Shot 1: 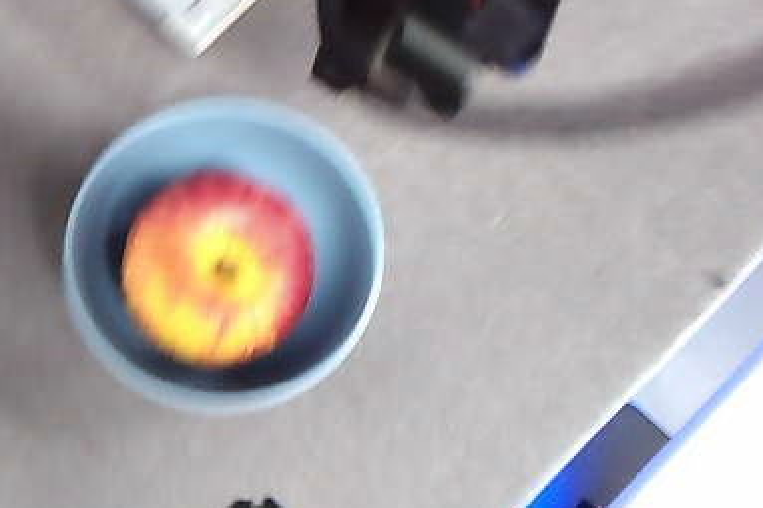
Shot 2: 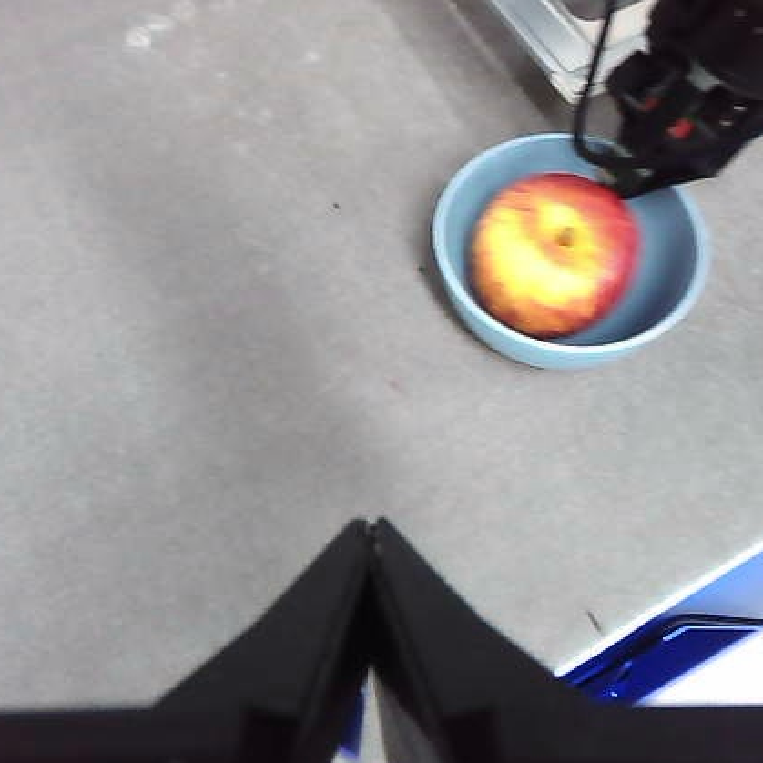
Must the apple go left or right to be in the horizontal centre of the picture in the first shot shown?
right
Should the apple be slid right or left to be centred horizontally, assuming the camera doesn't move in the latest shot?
left
